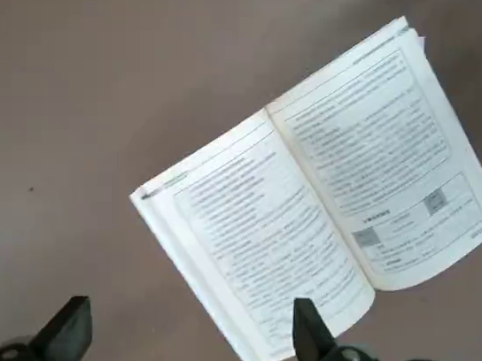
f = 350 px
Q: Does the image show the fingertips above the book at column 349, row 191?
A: no
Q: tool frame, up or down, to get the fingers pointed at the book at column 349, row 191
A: up
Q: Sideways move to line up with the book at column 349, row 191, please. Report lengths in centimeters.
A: right: 14.4 cm
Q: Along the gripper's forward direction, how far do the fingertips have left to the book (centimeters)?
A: 19.9 cm
